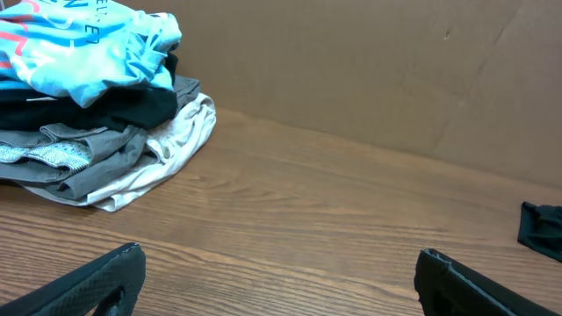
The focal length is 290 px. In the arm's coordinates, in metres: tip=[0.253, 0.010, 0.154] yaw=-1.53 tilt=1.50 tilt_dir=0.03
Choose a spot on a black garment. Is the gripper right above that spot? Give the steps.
Black garment: pixel (127, 106)
Spot straight below the gripper: below the picture
Offset right in the picture ~ -0.161 m
Offset up in the picture ~ 0.242 m
Picture right, in the arm's axes = (cos(yaw), sin(yaw)) = (cos(-1.53), sin(-1.53)) = (0.041, -0.999)
Picture up, in the arm's axes = (-sin(yaw), cos(yaw)) = (0.999, 0.041)
Move = offset right * picture right + offset up * picture up = -0.161 * (0.041, -0.999) + 0.242 * (0.999, 0.041) = (0.235, 0.171) m
Target = tip + move = (0.253, 0.010) + (0.235, 0.171) = (0.488, 0.181) m
Length of the move = sqrt(0.235**2 + 0.171**2) = 0.291 m
Lined up (within 0.02 m)? 0.291 >= 0.02, so no
